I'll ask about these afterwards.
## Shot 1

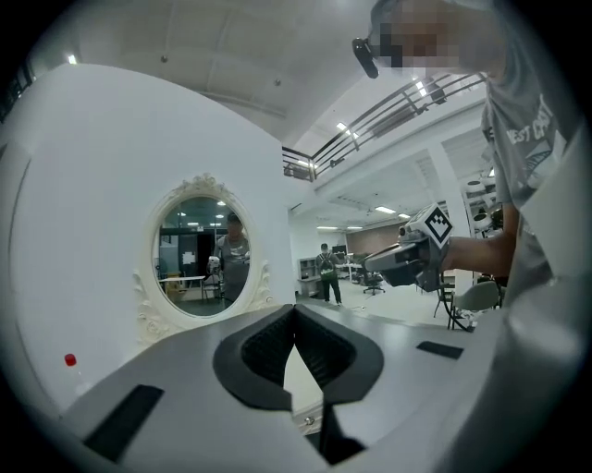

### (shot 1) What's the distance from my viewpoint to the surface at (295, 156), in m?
3.26

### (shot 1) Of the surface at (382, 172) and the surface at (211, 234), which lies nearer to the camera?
surface at (211, 234)

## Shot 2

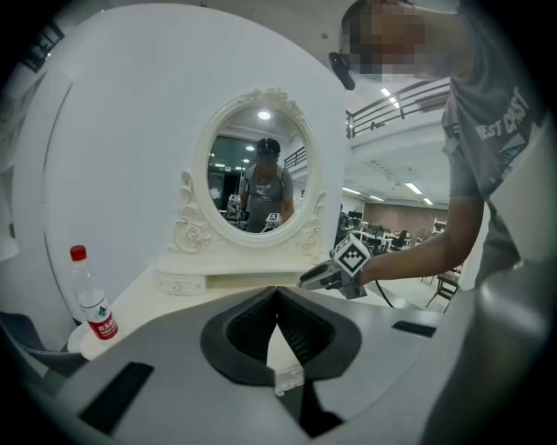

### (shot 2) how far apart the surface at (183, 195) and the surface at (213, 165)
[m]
0.16

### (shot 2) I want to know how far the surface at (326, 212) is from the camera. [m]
0.66

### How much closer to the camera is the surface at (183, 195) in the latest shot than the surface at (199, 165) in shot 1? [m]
0.14

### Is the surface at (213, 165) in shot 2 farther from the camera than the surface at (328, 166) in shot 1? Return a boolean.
False

